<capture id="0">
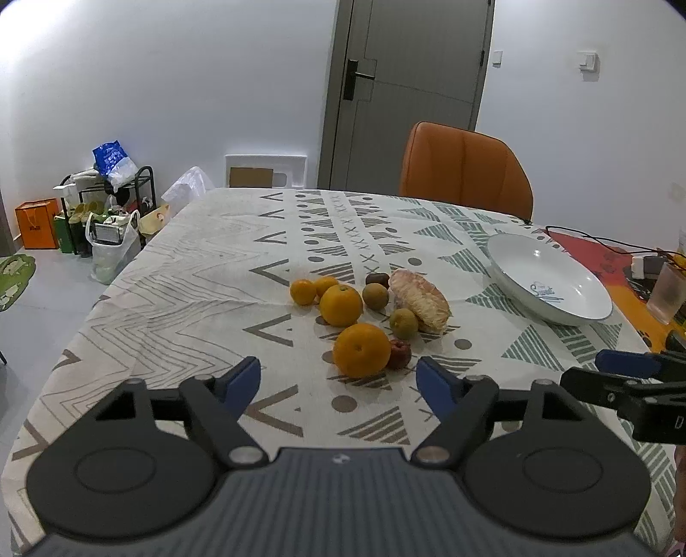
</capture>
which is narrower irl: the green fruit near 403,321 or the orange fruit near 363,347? the green fruit
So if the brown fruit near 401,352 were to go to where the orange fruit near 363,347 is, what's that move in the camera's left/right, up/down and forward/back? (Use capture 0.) 3.2 centimetres left; 0.9 centimetres up; 2.0 centimetres back
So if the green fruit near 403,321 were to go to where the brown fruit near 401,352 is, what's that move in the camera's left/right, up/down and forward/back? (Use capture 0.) 0.7 centimetres left; 2.1 centimetres down; 2.8 centimetres back
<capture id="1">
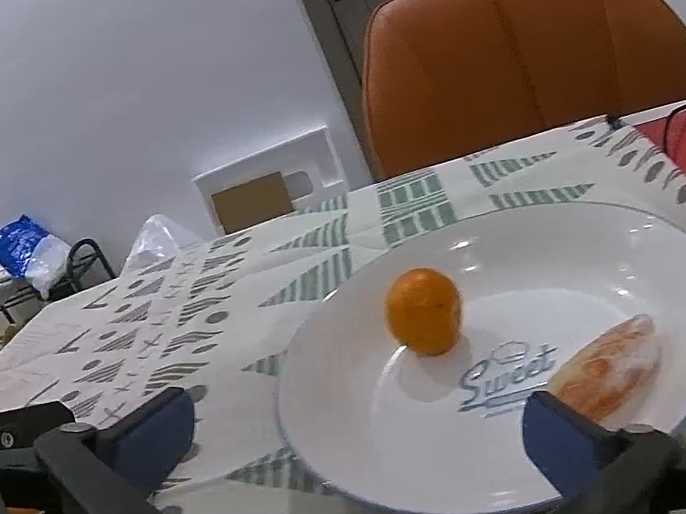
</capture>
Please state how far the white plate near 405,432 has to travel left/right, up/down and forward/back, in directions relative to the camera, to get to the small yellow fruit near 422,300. 1.0 centimetres right; 5.8 centimetres up; 2.4 centimetres forward
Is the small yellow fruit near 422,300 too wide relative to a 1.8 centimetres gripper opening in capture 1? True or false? true
